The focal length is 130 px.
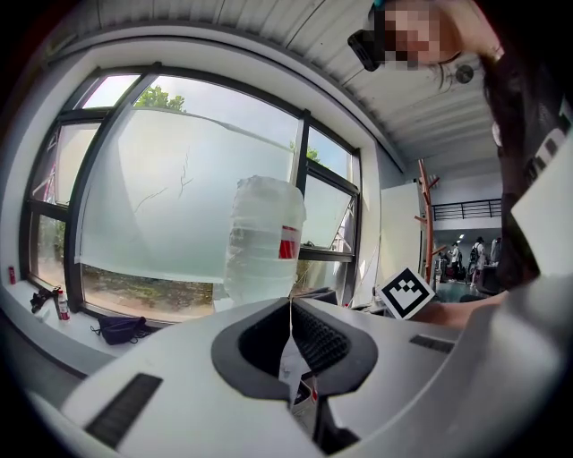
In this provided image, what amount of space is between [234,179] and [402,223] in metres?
1.569

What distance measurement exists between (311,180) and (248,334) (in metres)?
1.368

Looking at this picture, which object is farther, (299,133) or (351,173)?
(351,173)

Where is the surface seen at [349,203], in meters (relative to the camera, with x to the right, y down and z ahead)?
(0.771, -0.341, 1.596)

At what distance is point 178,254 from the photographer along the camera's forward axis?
76.1 cm

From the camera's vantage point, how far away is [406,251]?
1036 millimetres

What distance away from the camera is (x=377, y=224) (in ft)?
4.405

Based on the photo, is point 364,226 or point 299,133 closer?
point 299,133

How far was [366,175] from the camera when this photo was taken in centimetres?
152.1

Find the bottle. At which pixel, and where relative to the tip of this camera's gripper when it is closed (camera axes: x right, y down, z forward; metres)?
(261, 237), offset (-0.082, -0.034, 0.272)

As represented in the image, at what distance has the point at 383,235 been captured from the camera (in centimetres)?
126.1

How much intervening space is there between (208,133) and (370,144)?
1898 millimetres

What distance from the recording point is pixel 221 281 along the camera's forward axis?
2.945ft

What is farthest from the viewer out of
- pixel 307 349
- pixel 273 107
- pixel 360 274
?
pixel 360 274

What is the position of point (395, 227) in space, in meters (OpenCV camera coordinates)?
(1.083, -0.031, 1.163)

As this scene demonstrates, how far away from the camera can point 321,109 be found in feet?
3.845

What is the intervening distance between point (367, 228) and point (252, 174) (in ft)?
4.418

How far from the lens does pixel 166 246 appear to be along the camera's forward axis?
2.364 feet
